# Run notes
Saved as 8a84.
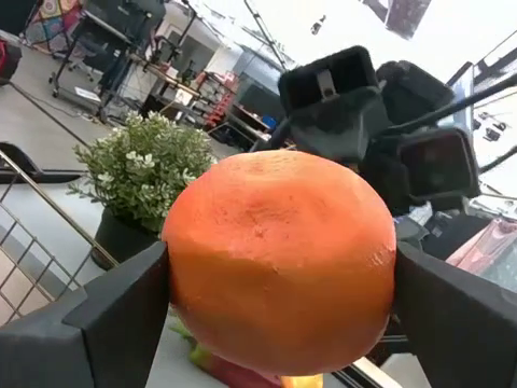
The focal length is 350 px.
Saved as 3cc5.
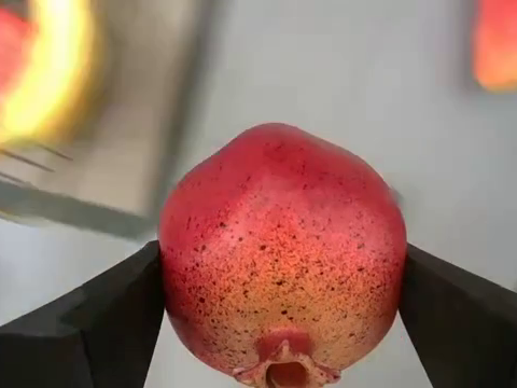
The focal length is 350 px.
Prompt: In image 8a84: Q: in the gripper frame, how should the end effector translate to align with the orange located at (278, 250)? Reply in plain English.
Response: You'd go 0.3 cm left and 1.4 cm up.

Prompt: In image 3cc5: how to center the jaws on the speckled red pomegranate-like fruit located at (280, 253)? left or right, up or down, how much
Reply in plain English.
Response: Adjust 0.3 cm left and 1.7 cm up.

